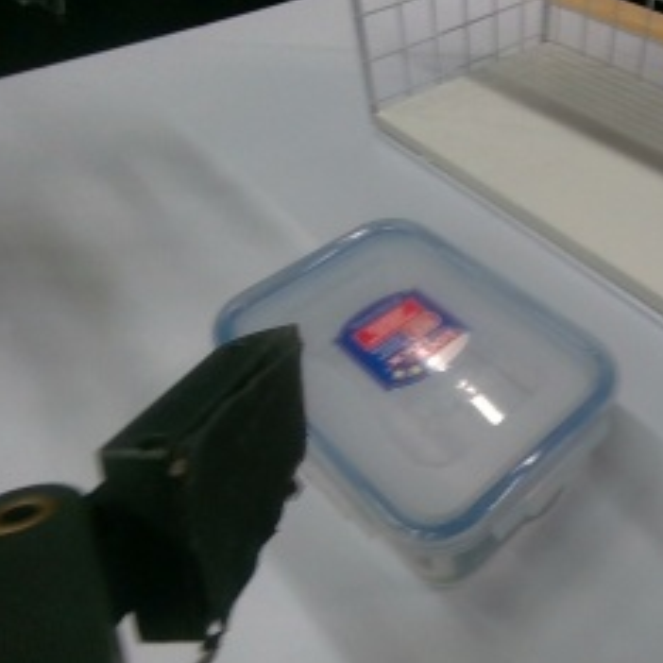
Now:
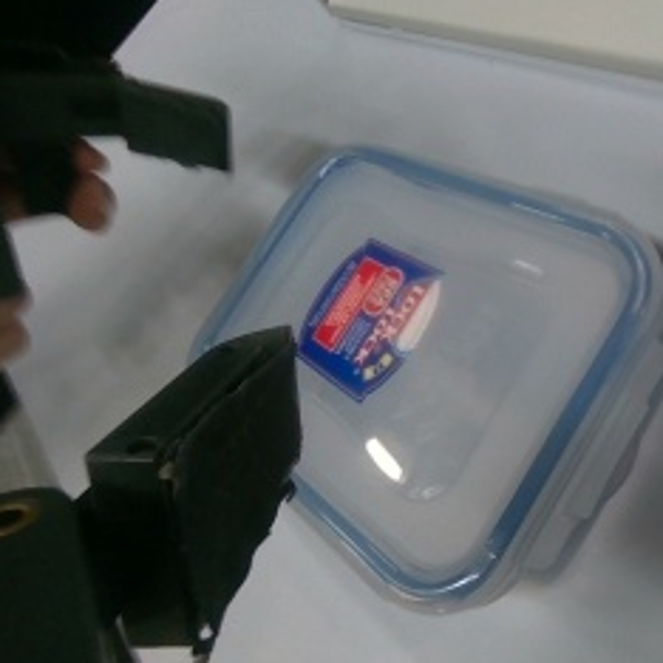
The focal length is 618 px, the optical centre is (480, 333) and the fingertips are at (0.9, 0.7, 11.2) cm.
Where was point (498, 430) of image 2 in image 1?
[491, 439]
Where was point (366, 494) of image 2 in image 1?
[379, 453]
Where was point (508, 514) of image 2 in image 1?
[489, 492]
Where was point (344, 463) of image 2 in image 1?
[364, 428]
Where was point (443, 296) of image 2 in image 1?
[469, 344]
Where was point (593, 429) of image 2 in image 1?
[556, 459]
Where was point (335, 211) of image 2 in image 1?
[384, 260]
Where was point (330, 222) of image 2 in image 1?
[378, 266]
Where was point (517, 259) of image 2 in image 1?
[524, 341]
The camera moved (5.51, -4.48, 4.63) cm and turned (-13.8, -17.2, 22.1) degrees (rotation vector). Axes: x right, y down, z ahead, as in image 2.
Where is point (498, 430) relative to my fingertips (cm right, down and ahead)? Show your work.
In image 1: (491, 439)
Lens distortion: small
Corrected for the turn = (491, 439) rotated by (13.8, 17.2, -22.1) degrees = (691, 244)
Shift in x = 691 − 498 = 193 px
Pixels from centre = 691 − 480 = 211 px
Depth = (focal length × move right − pixels from centre × move ahead) ÷ shift = (618 × 5.51 − 211 × 4.63) ÷ 193 = (3405.18 − 976.93) ÷ 193 = 2428.25 ÷ 193 = 12.6 cm
Right of the camera = (x − centre x) × depth ÷ focal length = (498 − 480) × 12.6 ÷ 618 = 0.4 cm
Down from the camera = (y − centre y) × depth ÷ focal length = (430 − 333) × 12.6 ÷ 618 = 2.0 cm
Offset = (right, down, depth) − fingertips = (0.4, 2.0, 12.6) − (0.9, 0.7, 11.2) = (-0.5, 1.3, 1.4) cm
Would closing now pinch that exact spot? maybe
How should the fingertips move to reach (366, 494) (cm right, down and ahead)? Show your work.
In image 1: (379, 453)
Lens distortion: small
Corrected for the turn = (379, 453) rotated by (13.8, 17.2, -22.1) degrees = (586, 298)
Shift in x = 586 − 366 = 220 px
Pixels from centre = 586 − 480 = 106 px
Depth = (focal length × move right − pixels from centre × move ahead) ÷ shift = (618 × 5.51 − 106 × 4.63) ÷ 220 = (3405.18 − 490.78) ÷ 220 = 2914.4 ÷ 220 = 13.2 cm
Right of the camera = (x − centre x) × depth ÷ focal length = (366 − 480) × 13.2 ÷ 618 = -2.4 cm
Down from the camera = (y − centre y) × depth ÷ focal length = (494 − 333) × 13.2 ÷ 618 = 3.4 cm
Offset = (right, down, depth) − fingertips = (-2.4, 3.4, 13.2) − (0.9, 0.7, 11.2) = (-3.3, 2.7, 2.0) cm
Would closing now pinch that exact spot? no
